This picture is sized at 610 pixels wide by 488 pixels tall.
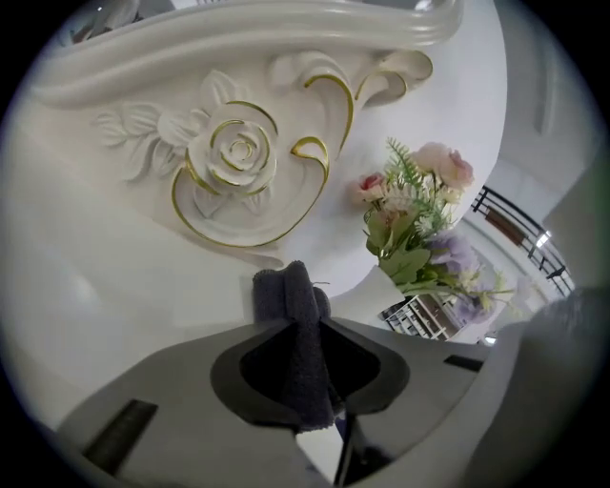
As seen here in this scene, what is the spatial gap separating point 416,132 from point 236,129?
21.9 centimetres

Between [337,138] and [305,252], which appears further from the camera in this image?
[305,252]

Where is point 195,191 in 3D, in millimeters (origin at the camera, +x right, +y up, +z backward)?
(-84, 42, -91)

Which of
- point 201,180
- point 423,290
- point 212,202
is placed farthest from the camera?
point 423,290

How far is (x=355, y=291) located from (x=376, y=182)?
0.134 m

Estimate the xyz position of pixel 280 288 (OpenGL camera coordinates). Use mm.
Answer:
(-21, -37, -119)

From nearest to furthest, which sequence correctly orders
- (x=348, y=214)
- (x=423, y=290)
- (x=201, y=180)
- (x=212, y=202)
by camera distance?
(x=201, y=180), (x=212, y=202), (x=423, y=290), (x=348, y=214)

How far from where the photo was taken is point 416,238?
0.121 meters

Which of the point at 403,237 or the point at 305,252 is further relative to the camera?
the point at 305,252

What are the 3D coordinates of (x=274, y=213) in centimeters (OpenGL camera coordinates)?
(-2.9, 3.1, -13.2)

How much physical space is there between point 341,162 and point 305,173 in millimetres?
46

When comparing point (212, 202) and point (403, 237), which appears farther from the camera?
point (403, 237)

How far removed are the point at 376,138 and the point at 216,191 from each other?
0.549 feet

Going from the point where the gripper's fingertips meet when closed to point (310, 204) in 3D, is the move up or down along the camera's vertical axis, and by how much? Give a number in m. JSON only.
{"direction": "up", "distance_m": 0.095}

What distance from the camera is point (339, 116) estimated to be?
9.7cm

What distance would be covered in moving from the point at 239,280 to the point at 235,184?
3.99 inches

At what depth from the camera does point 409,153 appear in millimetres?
123

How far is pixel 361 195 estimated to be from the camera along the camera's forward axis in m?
0.155

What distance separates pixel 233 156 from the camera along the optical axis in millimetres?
80

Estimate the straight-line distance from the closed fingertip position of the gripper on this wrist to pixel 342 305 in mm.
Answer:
77

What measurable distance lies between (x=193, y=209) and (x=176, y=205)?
0.015 metres

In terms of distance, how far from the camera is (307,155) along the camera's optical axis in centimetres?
11.2

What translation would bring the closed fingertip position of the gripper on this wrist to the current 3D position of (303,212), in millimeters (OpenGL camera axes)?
(-10, 88, -35)

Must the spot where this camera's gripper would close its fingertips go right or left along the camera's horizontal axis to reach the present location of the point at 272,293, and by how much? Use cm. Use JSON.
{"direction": "left", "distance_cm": 3.6}

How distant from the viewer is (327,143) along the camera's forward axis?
0.111 metres

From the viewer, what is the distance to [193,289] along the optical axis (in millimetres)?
98

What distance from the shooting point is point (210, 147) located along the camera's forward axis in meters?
0.074
